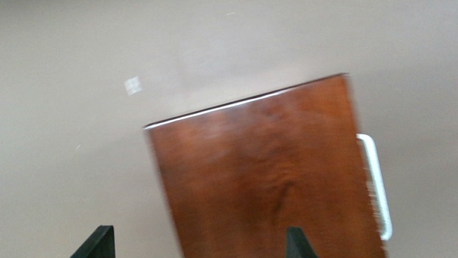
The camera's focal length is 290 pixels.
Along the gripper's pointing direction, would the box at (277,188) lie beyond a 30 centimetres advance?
nope

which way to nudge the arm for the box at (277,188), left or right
right

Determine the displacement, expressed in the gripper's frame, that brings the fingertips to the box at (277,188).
right by 8.3 centimetres / down by 3.6 centimetres / forward by 19.8 centimetres

